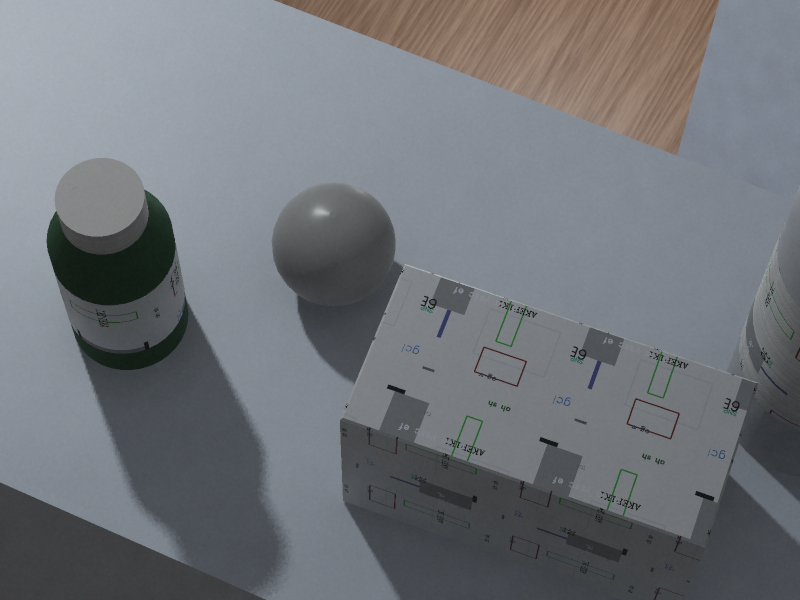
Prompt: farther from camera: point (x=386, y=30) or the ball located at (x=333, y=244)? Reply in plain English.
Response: Point (x=386, y=30) is further.

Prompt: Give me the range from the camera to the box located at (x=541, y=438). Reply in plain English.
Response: Depth: 0.654 m.

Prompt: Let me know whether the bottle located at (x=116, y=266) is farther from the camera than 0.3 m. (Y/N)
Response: Y.

